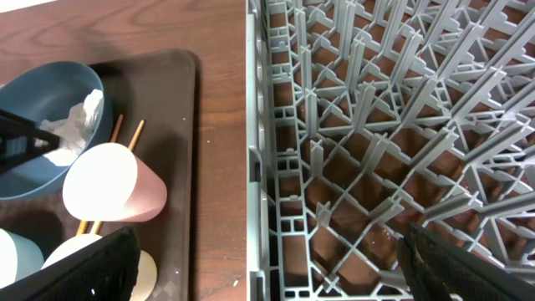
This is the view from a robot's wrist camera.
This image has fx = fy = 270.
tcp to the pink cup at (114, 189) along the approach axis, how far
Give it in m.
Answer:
0.141 m
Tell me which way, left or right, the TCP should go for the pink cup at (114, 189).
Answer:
left
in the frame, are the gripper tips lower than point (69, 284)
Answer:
no
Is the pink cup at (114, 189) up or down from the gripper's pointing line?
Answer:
down
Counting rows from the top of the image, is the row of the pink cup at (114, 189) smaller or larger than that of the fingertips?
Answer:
smaller
